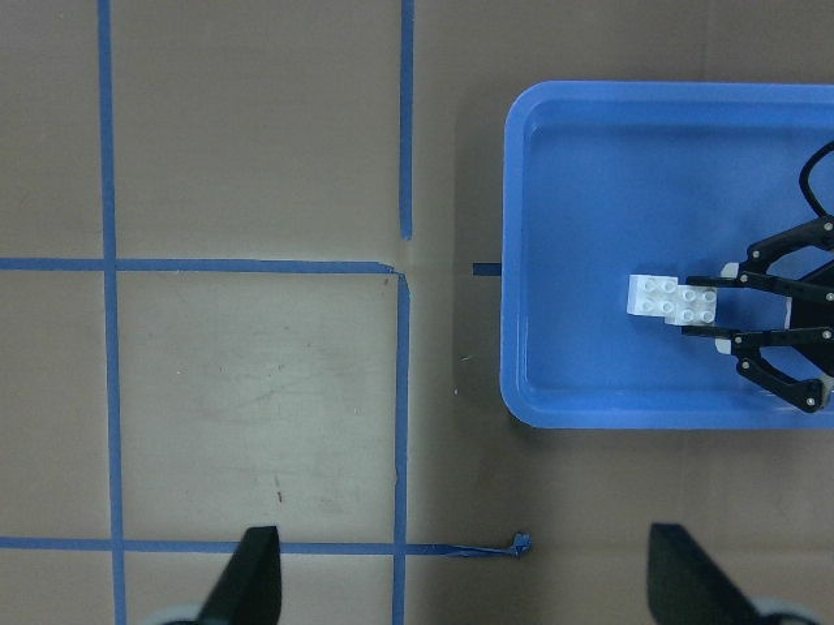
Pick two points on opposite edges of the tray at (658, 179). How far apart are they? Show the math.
Actual span: about 26.4 cm
Opposite edges: (667, 83), (667, 427)
Span in the image = 427 - 83 = 344 px
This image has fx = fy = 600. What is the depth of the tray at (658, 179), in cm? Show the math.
Depth = focal length * actual span / span in the image = 600 * 26.4 / 344 = 46.0 cm
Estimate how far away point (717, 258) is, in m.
0.495
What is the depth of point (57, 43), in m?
0.480
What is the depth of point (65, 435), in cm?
50.8
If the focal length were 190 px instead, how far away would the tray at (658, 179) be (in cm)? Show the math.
Depth = focal length * actual span / span in the image = 190 * 26.4 / 344 = 14.6 cm
